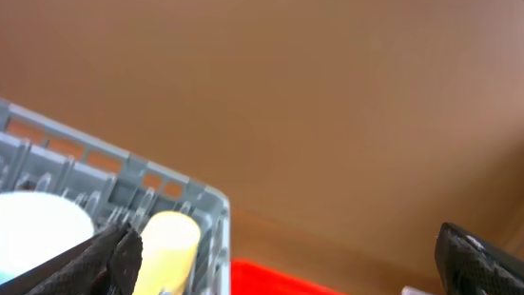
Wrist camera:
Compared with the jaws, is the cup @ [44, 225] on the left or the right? left
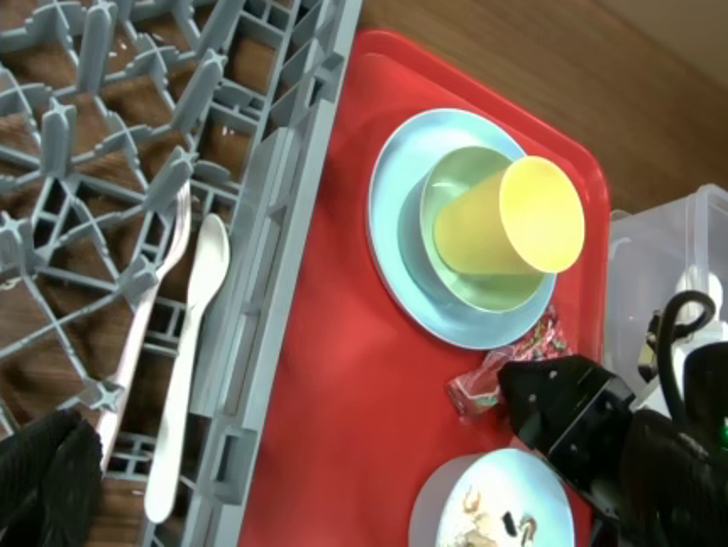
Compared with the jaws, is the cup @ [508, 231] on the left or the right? right
